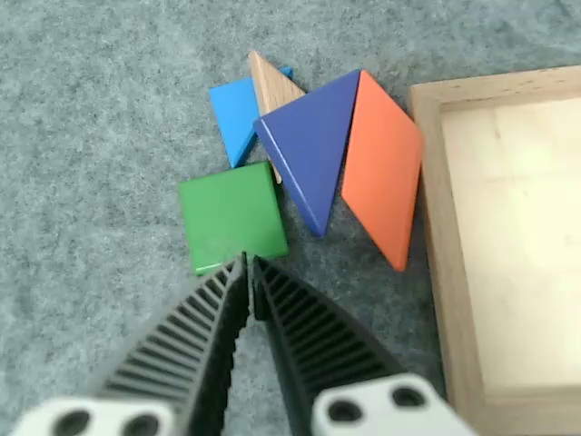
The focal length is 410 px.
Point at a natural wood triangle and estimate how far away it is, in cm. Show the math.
Location: (272, 85)
Opposite edges: (256, 51), (282, 104)
Apparent size = √((282 − 256)² + (104 − 51)²) = 59 px
True size ≈ 2.1 cm
Distance = focal length × true size / apparent size = 410 × 2.1 / 59 = 14.6 cm
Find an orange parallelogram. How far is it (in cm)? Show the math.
Location: (382, 178)
Opposite edges: (345, 165), (419, 176)
Apparent size = √((419 − 345)² + (176 − 165)²) = 75 px
True size ≈ 2.6 cm
Distance = focal length × true size / apparent size = 410 × 2.6 / 75 = 14.2 cm
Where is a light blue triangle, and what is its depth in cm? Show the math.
Location: (233, 116)
Opposite edges: (229, 83), (249, 151)
Apparent size = √((249 − 229)² + (151 − 83)²) = 71 px
True size ≈ 2.8 cm
Distance = focal length × true size / apparent size = 410 × 2.8 / 71 = 16.2 cm
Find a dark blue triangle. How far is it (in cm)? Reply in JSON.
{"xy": [310, 149], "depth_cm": 14.3}
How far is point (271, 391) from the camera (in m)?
0.143
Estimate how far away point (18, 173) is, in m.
0.171
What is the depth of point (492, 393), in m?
0.135
